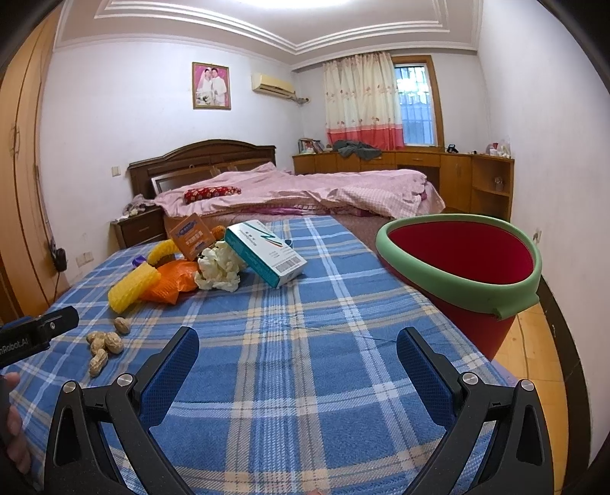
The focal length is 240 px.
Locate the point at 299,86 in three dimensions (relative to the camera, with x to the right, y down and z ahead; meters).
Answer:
(0.000, -3.077, 3.326)

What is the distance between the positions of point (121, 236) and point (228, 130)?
1.838 meters

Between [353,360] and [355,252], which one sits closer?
[353,360]

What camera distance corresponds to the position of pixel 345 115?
3.158 meters

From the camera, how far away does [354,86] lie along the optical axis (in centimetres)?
282.3

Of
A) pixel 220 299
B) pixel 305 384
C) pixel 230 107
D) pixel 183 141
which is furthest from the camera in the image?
pixel 230 107

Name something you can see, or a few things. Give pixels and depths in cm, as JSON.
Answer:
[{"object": "cloth", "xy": [305, 343], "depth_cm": 16.8}]

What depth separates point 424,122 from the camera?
8.961ft

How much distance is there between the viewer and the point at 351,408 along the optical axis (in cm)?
11.1

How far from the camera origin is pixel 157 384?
6.5 cm

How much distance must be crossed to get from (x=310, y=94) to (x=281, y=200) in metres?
3.411

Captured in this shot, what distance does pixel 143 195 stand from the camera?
5.922 feet

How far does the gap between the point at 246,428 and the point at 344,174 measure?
247.4cm

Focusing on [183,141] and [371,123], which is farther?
[371,123]

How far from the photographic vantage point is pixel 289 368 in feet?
0.476

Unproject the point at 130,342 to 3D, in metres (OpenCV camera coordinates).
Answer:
(-0.164, 0.080, 0.174)

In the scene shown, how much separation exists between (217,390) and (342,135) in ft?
12.675

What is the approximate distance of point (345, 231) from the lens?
40.3 centimetres
